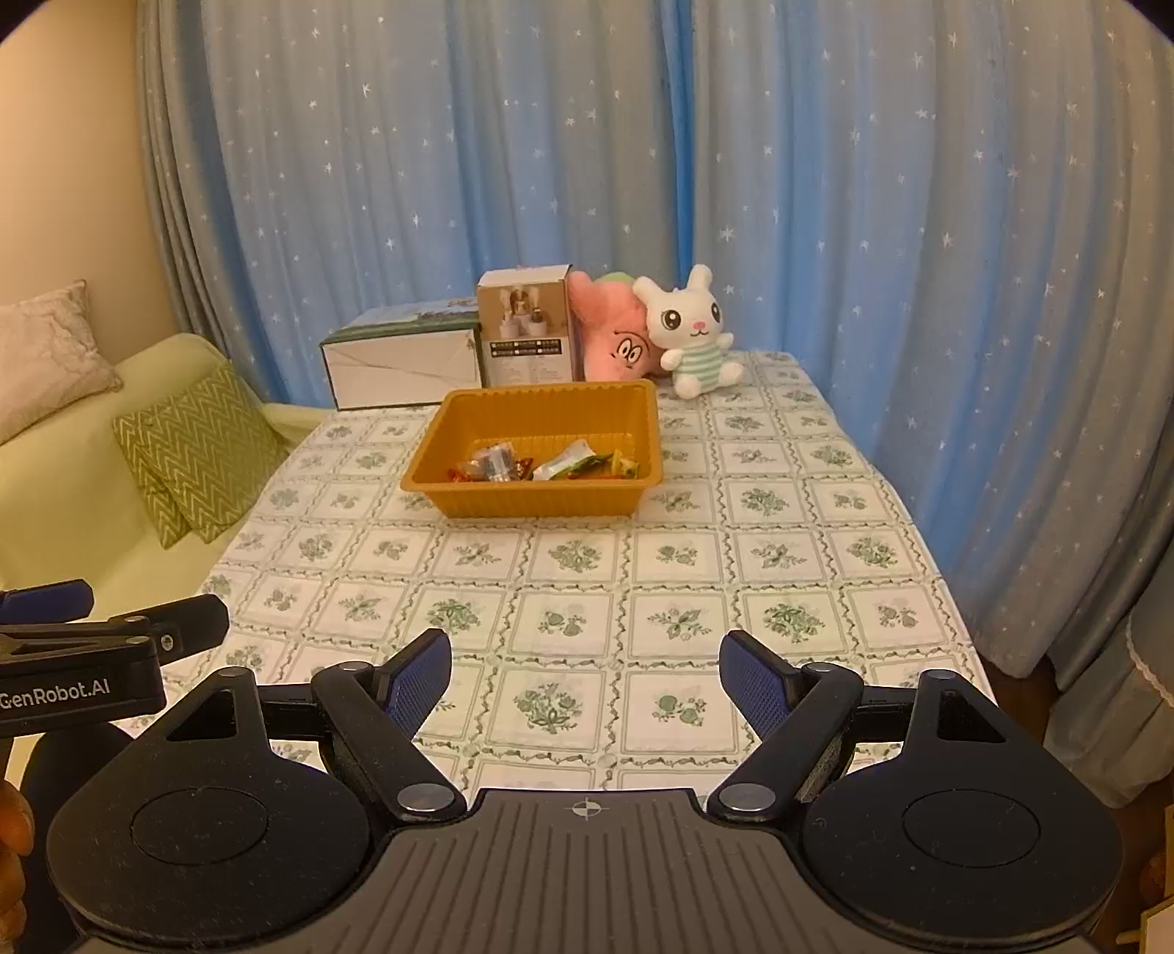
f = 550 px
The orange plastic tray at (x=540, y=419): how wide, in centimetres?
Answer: approximately 27.1 centimetres
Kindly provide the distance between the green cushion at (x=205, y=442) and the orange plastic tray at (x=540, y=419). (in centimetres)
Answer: approximately 103.0 centimetres
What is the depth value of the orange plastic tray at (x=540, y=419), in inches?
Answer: approximately 27.9 inches
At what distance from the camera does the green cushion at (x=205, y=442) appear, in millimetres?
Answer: approximately 1167 millimetres
